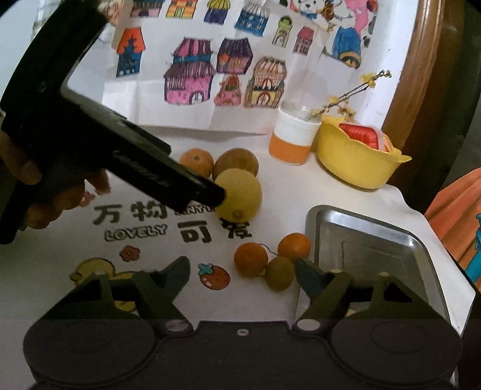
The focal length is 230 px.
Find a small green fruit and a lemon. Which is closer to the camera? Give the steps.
Small green fruit: pixel (280, 273), depth ≈ 18.4 cm
Lemon: pixel (240, 193), depth ≈ 22.3 cm
Depths: 18.4 < 22.3
Closer to the camera: small green fruit
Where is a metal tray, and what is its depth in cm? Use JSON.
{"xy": [391, 240], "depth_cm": 28.2}
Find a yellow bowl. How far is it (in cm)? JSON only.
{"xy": [358, 159], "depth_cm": 35.2}
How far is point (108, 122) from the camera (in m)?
0.096
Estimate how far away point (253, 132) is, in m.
0.417
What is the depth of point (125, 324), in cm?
5.0
